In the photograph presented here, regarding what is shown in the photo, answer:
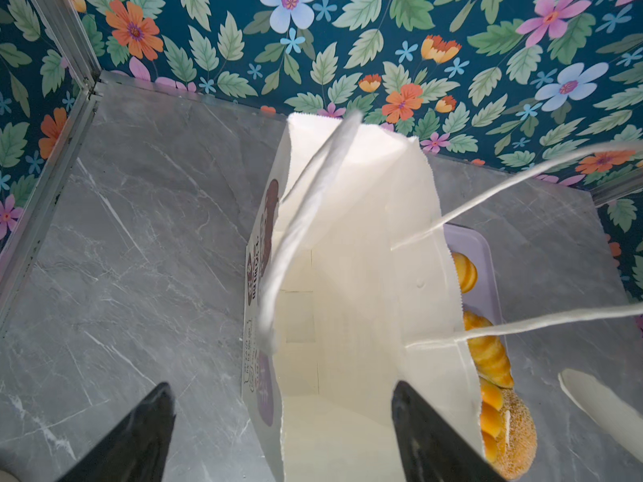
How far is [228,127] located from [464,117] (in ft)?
1.548

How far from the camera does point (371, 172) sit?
26.1 cm

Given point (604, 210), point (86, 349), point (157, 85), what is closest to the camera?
point (86, 349)

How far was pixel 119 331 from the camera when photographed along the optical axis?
33.2cm

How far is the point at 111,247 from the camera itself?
0.362 metres

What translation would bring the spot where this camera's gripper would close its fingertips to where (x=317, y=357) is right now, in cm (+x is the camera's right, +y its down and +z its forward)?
(0.5, 11.1, 30.9)

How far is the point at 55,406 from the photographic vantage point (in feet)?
0.933

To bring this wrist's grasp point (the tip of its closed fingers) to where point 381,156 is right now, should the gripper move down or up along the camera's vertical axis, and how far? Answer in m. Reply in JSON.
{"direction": "up", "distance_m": 0.121}

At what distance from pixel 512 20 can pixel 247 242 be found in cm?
50.2

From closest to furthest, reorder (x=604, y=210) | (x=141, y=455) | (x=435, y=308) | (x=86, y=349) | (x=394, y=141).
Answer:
1. (x=141, y=455)
2. (x=435, y=308)
3. (x=394, y=141)
4. (x=86, y=349)
5. (x=604, y=210)

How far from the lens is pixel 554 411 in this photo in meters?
0.511

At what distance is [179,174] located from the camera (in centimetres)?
43.3

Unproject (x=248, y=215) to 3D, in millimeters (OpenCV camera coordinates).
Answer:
(-127, -41, 449)

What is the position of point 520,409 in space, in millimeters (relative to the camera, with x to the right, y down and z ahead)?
(290, 234, 438)

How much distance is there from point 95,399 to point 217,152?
390 millimetres

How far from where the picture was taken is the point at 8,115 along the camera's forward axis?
33.7 centimetres

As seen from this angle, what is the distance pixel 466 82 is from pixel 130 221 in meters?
0.613

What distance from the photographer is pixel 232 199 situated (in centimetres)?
44.9

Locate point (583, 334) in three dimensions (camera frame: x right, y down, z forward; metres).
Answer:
(0.500, 0.169, 0.592)

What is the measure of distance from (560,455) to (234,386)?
0.536 m

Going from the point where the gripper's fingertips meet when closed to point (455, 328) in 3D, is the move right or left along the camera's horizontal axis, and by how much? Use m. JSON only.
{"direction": "right", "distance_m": 0.099}

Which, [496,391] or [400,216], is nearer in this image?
[400,216]

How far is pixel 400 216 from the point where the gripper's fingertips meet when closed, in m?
0.182

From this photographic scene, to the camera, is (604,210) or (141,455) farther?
(604,210)

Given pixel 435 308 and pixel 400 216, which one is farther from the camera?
pixel 400 216

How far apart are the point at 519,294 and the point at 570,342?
120 mm

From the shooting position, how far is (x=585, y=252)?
2.219 ft
